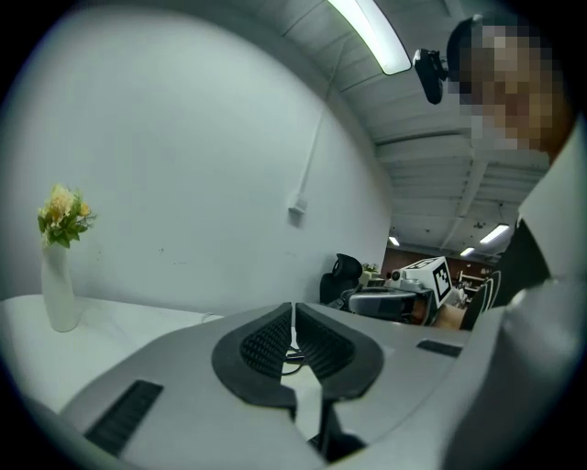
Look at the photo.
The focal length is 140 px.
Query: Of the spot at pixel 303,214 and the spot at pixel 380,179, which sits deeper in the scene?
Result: spot at pixel 380,179
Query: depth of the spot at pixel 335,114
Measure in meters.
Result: 0.895
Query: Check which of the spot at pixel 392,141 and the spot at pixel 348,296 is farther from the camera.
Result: spot at pixel 392,141
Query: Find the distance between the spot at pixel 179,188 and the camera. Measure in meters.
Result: 0.403
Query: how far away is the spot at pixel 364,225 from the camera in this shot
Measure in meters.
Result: 1.324
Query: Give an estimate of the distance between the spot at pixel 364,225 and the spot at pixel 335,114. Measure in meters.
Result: 1.058
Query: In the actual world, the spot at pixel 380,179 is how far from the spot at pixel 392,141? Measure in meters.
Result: 0.502
